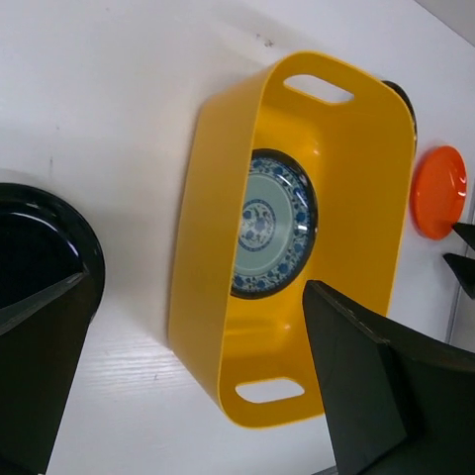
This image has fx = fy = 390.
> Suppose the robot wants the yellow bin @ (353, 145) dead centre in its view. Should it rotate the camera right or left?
Right.
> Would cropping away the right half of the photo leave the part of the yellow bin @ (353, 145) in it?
No.
